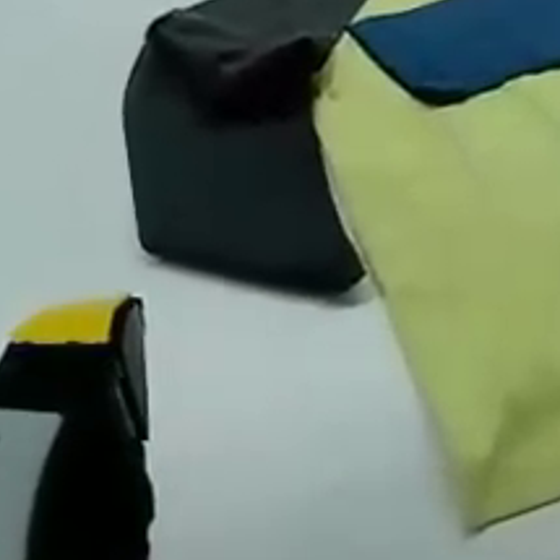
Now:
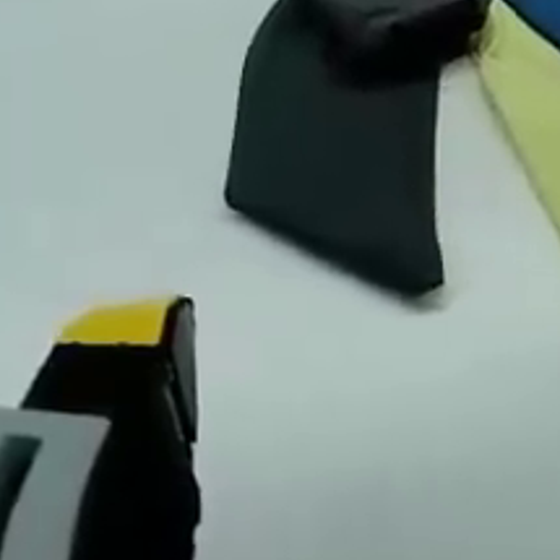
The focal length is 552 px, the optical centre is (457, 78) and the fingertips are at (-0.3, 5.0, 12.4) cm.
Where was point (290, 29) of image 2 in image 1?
[157, 74]
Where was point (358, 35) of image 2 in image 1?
[211, 79]
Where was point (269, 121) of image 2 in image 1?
[155, 159]
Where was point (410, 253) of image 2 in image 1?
[324, 268]
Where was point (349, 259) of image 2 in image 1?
[267, 279]
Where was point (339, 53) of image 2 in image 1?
[201, 96]
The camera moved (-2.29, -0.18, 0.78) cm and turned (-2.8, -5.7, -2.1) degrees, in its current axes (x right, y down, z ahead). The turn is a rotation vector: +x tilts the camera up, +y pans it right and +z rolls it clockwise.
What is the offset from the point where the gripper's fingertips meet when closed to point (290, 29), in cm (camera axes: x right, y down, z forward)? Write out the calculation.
Same point in image 1: (157, 74)
Lens distortion: too large to triangulate
Depth by eye ≈ 31.2 cm
Right of the camera ≈ -9.8 cm
Down from the camera ≈ -2.8 cm
From the fingertips = (right, down, depth) - fingertips = (-9.8, -2.8, 31.2) - (-0.3, 5.0, 12.4) = (-9.5, -7.8, 18.8) cm
If I closed now, would that point be between the fingertips? no
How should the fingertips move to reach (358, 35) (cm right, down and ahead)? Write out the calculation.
Same point in image 1: (211, 79)
Lens distortion: too large to triangulate
Depth by eye ≈ 29.5 cm
Right of the camera = (x - centre x) · depth / focal length = (358 - 457) · 29.5 / 552 = -5.3 cm
Down from the camera = (y - centre y) · depth / focal length = (35 - 78) · 29.5 / 552 = -2.3 cm
From the fingertips = (right, down, depth) - fingertips = (-5.3, -2.3, 29.5) - (-0.3, 5.0, 12.4) = (-5.0, -7.3, 17.1) cm
If I closed now, would that point be between the fingertips? no
